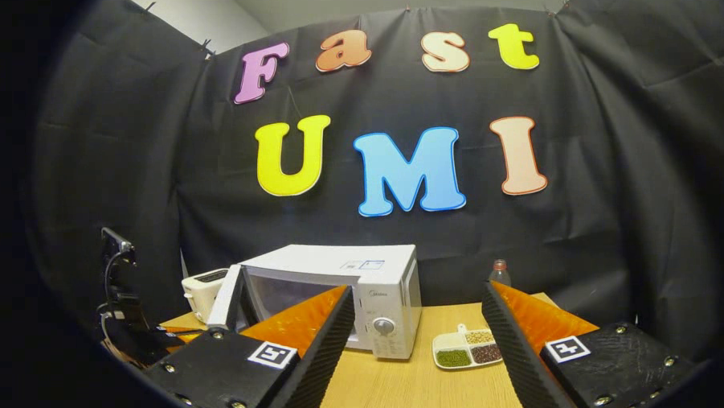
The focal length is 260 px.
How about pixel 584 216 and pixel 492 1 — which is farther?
pixel 492 1

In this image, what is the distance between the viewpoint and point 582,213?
0.630 m

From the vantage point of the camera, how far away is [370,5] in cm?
176.5

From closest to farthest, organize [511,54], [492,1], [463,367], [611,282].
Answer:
[463,367] → [611,282] → [511,54] → [492,1]

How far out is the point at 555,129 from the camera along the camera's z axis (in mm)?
673

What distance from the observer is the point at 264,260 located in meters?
0.623

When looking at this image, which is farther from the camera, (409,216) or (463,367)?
(409,216)

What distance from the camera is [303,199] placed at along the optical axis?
0.887 m

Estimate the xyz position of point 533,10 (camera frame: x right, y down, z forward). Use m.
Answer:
(0.751, -1.026, 0.666)

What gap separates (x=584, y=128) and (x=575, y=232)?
1.406 ft

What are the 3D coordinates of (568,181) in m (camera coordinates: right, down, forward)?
(0.682, -0.070, 0.654)

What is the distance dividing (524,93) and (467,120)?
10.40 inches

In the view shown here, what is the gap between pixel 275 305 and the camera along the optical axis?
23.16 inches

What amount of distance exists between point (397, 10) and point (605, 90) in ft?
3.170

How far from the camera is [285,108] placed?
91.8cm

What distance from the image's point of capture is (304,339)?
9.7 centimetres

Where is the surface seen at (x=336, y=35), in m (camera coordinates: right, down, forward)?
(-0.154, -0.810, 0.889)

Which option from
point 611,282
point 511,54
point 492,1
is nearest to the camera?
point 611,282

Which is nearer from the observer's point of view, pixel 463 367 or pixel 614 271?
pixel 463 367

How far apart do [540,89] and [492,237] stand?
0.646m

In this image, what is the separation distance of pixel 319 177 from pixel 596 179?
3.210 feet

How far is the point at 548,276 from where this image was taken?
2.175 ft

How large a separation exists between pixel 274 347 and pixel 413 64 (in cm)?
99.4
